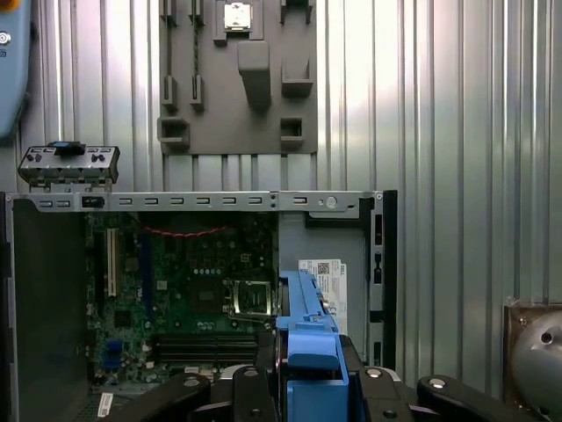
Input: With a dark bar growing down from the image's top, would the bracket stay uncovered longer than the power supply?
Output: no
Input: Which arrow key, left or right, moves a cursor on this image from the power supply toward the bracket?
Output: left
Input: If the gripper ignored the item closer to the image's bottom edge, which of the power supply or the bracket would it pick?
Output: the bracket
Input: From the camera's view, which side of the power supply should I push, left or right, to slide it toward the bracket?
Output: right
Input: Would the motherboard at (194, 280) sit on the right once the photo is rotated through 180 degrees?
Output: yes
